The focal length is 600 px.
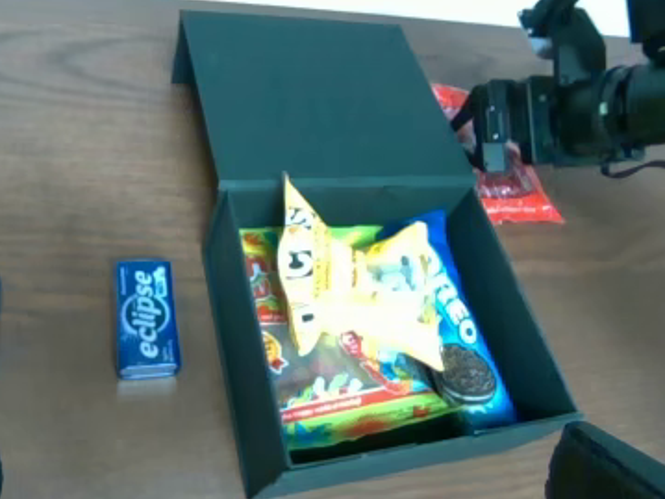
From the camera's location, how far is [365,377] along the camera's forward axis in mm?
399

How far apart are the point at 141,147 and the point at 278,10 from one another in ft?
0.85

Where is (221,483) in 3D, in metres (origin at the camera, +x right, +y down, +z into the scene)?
(-0.069, 0.144, 0.367)

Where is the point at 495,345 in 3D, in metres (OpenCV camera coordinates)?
(0.116, 0.069, 0.449)

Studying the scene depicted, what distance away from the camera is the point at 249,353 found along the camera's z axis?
0.36m

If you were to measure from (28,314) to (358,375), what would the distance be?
22.1cm

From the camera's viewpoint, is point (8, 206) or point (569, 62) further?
point (569, 62)

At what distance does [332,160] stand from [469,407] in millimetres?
191

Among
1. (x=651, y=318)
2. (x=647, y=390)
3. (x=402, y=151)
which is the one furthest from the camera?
(x=651, y=318)

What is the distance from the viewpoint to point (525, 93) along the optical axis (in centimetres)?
44.9

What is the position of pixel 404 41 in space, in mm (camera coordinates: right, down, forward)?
(62, -183, 537)

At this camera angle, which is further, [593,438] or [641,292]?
[641,292]

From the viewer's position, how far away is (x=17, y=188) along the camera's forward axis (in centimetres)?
42.3

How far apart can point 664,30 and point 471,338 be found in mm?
223

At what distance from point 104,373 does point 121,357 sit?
2.3 centimetres

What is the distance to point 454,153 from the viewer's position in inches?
18.74

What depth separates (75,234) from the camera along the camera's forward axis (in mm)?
419

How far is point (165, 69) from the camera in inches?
21.09

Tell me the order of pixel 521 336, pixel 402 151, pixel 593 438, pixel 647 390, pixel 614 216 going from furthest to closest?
pixel 614 216 > pixel 647 390 > pixel 402 151 > pixel 521 336 > pixel 593 438

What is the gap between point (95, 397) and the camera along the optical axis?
1.202 feet

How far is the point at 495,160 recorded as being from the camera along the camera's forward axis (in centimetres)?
47.1

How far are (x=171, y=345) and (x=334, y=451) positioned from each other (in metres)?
0.12

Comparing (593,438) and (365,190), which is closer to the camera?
(593,438)
